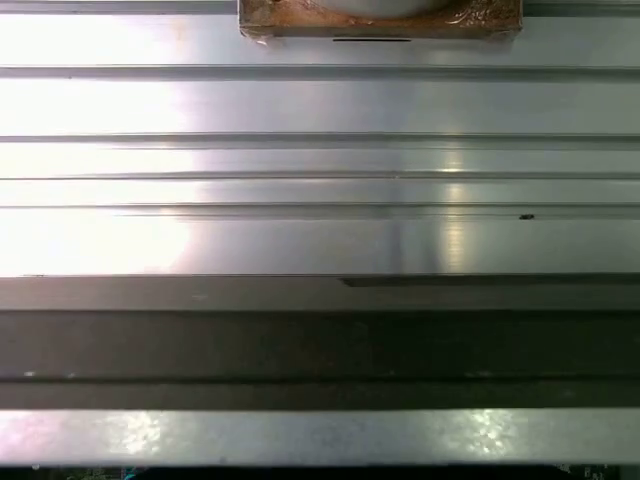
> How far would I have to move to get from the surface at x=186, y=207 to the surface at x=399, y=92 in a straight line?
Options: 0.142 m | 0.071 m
0.142 m
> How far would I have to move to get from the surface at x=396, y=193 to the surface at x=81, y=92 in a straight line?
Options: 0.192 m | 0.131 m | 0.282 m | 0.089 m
0.192 m
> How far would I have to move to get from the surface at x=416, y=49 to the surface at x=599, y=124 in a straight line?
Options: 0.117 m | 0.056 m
0.117 m
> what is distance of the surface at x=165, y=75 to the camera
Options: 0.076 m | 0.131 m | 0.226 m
0.226 m
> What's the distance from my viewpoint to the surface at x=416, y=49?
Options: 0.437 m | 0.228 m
0.228 m
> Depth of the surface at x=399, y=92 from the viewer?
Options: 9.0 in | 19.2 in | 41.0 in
9.0 in
